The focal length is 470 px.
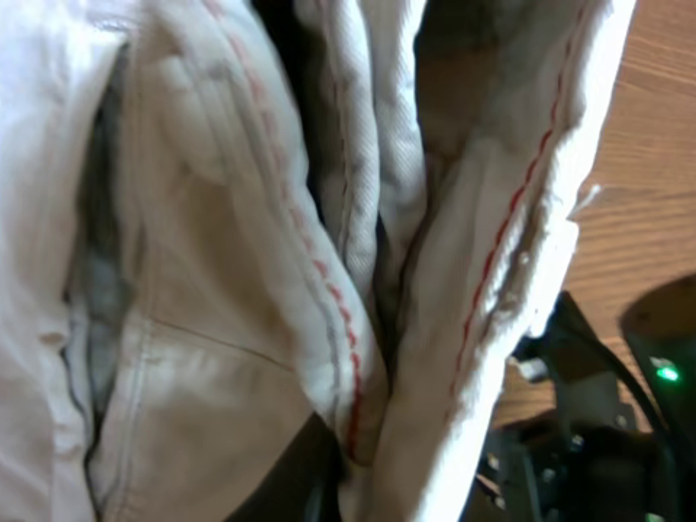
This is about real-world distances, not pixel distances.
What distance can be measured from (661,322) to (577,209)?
0.664 feet

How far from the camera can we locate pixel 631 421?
0.834 feet

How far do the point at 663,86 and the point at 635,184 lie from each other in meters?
0.088

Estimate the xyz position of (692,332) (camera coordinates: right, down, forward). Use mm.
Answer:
(111, 23, 144)

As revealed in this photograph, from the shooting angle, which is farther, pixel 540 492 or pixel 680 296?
pixel 540 492

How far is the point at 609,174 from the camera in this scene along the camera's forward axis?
0.358m

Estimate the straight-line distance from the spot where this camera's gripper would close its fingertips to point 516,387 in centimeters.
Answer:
27.3

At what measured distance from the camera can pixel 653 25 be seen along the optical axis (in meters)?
0.368

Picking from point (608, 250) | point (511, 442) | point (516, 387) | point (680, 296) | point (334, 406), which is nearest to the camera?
point (334, 406)

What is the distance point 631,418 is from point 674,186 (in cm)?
23.3

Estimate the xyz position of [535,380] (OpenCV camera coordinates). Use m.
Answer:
(0.101, 0.064, 0.246)

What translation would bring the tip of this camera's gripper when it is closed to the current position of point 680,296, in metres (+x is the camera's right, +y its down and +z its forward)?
(0.120, -0.021, 0.073)

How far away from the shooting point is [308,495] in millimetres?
64

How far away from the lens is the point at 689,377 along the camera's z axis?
0.148 meters

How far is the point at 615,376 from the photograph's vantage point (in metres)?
0.236

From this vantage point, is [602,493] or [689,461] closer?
[689,461]

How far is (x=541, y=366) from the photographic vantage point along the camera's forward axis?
0.787 feet

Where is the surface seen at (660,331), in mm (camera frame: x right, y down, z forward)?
(107, 24, 154)

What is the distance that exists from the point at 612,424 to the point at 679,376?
10.4 centimetres

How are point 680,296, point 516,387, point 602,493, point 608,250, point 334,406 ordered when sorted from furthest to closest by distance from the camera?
1. point 608,250
2. point 516,387
3. point 602,493
4. point 680,296
5. point 334,406

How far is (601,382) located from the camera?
9.23 inches

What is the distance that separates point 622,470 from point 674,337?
3.44 inches

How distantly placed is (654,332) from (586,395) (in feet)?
0.292

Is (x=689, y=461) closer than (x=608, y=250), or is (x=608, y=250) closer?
(x=689, y=461)

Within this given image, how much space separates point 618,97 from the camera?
35.8 centimetres

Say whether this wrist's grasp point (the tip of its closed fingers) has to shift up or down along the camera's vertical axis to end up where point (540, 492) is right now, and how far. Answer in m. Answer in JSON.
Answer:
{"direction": "down", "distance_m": 0.074}
